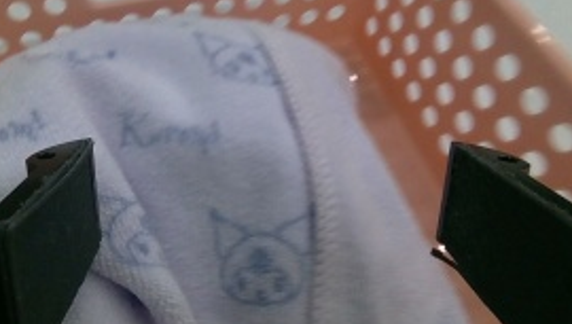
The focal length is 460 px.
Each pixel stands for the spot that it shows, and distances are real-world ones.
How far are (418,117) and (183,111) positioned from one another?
0.122 metres

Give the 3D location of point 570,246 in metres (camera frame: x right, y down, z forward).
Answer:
(0.041, 0.012, 0.074)

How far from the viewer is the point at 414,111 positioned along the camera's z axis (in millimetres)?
228

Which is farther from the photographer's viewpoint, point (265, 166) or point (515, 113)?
point (515, 113)

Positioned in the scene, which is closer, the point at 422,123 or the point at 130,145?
the point at 130,145

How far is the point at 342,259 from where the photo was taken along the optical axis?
0.150 m

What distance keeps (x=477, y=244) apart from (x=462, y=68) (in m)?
0.117

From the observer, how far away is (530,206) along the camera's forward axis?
0.268ft

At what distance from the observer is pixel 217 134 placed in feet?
0.482

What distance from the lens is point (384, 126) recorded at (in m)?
0.237

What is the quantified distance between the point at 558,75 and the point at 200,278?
131 mm

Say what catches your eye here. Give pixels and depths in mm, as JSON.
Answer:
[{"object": "pale lilac cat-print towel", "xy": [242, 208], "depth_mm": 147}, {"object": "perforated pink plastic basket", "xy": [517, 90], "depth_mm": 172}]

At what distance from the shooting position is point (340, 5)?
0.241m

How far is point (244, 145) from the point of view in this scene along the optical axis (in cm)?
14.7

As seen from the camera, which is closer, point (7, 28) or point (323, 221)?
point (323, 221)

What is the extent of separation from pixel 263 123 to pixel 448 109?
0.312 ft

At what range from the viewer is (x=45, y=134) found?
5.11 inches

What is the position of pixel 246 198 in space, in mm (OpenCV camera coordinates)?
(-13, 11, 147)
